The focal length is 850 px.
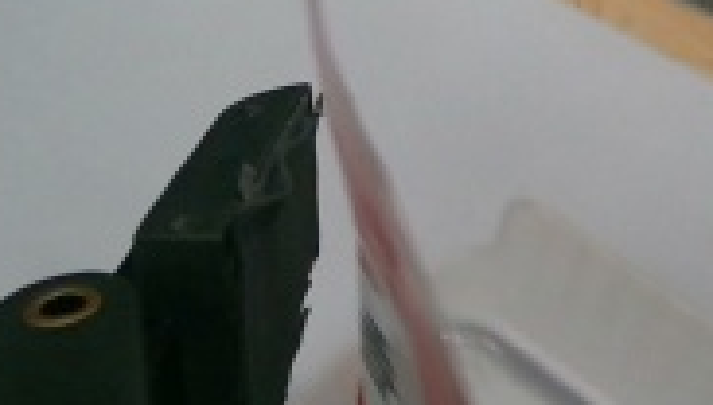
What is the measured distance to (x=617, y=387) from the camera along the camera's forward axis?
0.35m

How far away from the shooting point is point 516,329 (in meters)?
0.37

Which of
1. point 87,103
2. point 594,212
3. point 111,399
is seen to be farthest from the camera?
point 87,103

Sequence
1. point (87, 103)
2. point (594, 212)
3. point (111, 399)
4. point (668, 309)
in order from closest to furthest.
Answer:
point (111, 399) < point (668, 309) < point (594, 212) < point (87, 103)

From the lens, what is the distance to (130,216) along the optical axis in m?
0.41

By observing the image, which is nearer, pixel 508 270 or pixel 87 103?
pixel 508 270

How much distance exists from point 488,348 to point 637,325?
6.5cm

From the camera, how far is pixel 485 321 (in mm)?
369

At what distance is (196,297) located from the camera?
0.07 m

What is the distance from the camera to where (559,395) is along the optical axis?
351 mm

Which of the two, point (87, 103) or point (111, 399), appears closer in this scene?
point (111, 399)

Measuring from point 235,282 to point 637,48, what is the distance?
0.43m

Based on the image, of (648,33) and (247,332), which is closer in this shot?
(247,332)

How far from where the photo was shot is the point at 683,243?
0.39 meters

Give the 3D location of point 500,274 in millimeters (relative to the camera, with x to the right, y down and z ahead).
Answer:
(65, 32, 379)

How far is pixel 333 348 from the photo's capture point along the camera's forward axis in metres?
0.37

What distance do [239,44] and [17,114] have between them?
11.7 cm

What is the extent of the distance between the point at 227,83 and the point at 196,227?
0.39 metres

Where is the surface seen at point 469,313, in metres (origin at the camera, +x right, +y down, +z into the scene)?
(0.050, 0.047, 0.372)

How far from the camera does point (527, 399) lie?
35.1cm

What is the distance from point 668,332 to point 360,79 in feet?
0.66

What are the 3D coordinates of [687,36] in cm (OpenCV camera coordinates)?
(19.0, -9.4, 46.1)

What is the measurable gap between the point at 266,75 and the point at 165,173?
7.6cm
